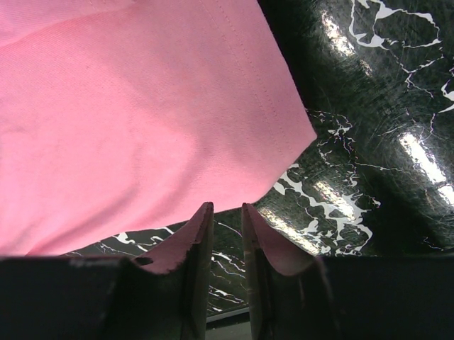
1. In the direction the fingers point, how far is the pink cloth at 147,110 ahead of the jaws? Round it.
about 2 inches
2. Determine the left-right offset of the pink cloth at 147,110 from the fingertips. Round it.
2 inches left
